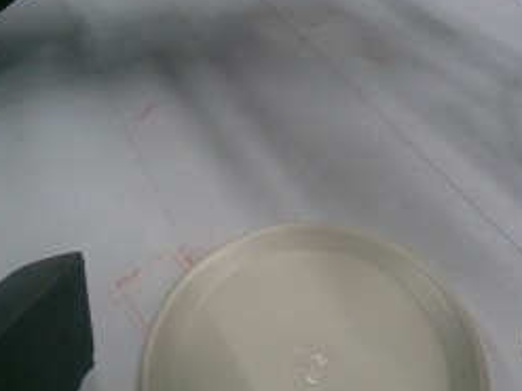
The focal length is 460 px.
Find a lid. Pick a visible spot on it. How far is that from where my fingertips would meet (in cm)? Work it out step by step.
Where the fingertips would meet: at (304, 269), depth ≈ 11.2 cm
Lid: at (315, 385), depth ≈ 10.4 cm
Forward = object depth - fingertip depth = 10.4 - 11.2 = -0.8 cm
Right of the fingertips ≈ 0.2 cm
Down from the fingertips ≈ 2.6 cm
Distance = √(forward² + right² + down²) = √((-0.8)² + 0.2² + 2.6²) = 2.7 cm
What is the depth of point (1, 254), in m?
0.154
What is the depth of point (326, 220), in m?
0.154
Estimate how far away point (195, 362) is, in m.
0.108
